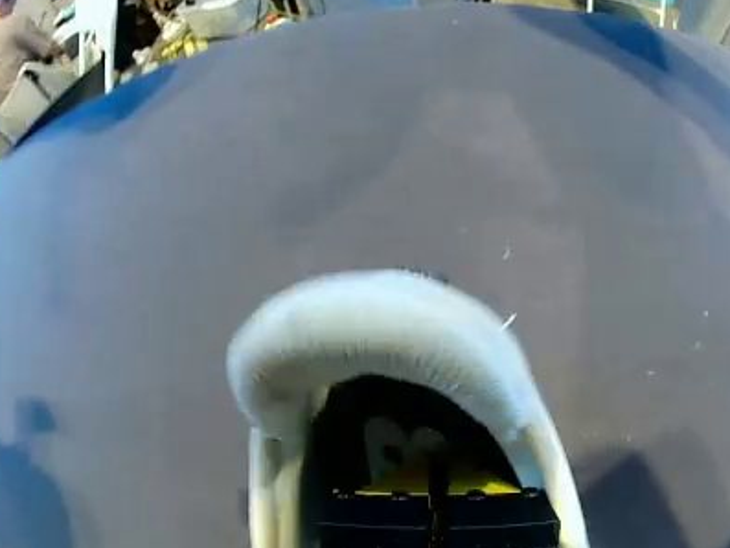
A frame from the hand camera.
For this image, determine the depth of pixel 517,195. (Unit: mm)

185 mm

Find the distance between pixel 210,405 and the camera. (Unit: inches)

6.7 in

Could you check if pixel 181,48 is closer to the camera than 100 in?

Yes

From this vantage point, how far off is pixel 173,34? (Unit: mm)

1725 mm

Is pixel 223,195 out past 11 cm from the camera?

Yes

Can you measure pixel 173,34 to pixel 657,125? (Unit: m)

2.400 m

